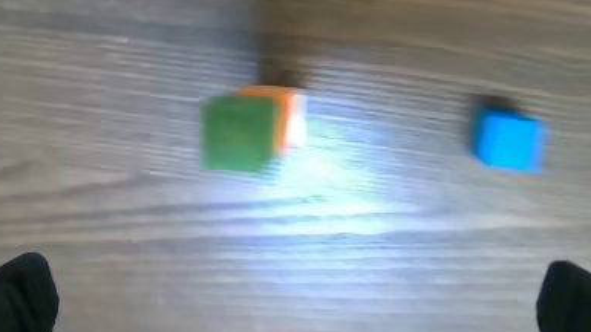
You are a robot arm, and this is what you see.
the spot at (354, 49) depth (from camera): 26.8 cm
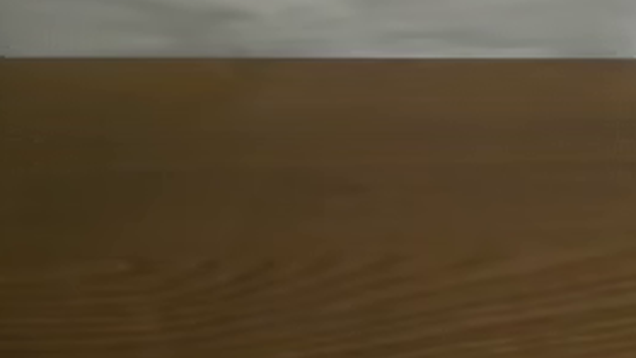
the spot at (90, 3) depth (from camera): 62.7 cm
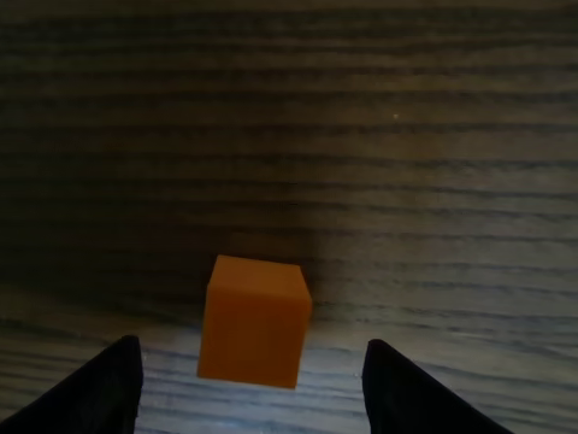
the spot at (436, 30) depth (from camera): 11.3 cm
